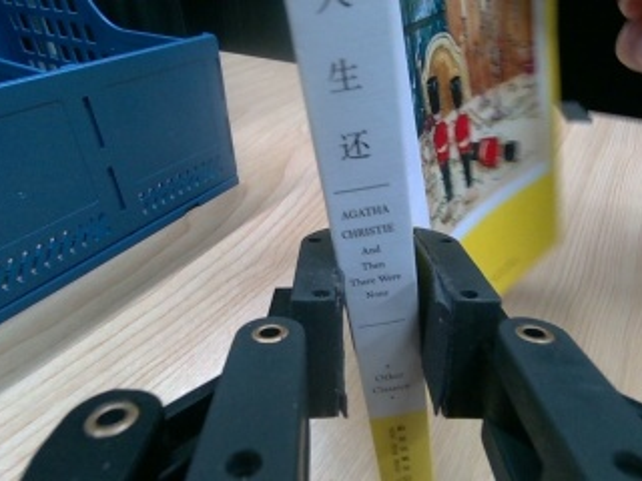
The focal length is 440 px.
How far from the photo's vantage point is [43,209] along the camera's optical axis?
20.2 centimetres

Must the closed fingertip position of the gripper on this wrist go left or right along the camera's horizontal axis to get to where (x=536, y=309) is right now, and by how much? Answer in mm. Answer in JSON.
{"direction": "right", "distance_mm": 88}

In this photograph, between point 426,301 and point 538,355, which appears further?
point 426,301

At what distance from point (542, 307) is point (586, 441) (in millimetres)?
172

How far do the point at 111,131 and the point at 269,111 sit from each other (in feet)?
0.733

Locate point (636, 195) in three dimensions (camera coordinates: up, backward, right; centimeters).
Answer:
(3.0, -28.4, 21.2)

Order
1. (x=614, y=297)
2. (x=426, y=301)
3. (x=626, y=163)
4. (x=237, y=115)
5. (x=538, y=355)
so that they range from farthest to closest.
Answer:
1. (x=237, y=115)
2. (x=626, y=163)
3. (x=614, y=297)
4. (x=426, y=301)
5. (x=538, y=355)

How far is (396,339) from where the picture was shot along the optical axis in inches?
3.56

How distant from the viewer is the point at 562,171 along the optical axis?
311 millimetres

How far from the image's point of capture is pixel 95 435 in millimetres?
53

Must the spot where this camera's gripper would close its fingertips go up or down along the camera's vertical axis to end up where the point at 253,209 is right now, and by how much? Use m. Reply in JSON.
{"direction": "up", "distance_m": 0.027}

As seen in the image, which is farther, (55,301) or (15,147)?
(55,301)

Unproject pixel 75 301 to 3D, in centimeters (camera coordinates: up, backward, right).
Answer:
(-2.9, -21.2, -11.8)

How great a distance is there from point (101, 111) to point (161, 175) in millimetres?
50

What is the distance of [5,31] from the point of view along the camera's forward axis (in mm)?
370

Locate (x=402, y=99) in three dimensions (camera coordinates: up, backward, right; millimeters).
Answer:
(23, -70, 13)

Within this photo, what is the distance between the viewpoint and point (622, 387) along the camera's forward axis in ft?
0.541

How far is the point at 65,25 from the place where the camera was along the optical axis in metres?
0.325

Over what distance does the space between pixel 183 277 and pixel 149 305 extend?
2.3 centimetres

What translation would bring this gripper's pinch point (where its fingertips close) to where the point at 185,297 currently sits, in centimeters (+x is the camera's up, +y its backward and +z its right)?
(-2.0, -9.9, -7.8)

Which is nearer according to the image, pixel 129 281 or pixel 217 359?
pixel 217 359

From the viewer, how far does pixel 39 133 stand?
0.190 m

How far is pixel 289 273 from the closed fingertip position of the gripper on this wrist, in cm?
11.6

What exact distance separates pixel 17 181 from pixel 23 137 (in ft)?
0.063

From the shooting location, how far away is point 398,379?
0.310ft

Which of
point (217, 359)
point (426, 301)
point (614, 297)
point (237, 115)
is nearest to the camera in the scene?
point (426, 301)

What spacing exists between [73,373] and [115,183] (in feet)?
0.322
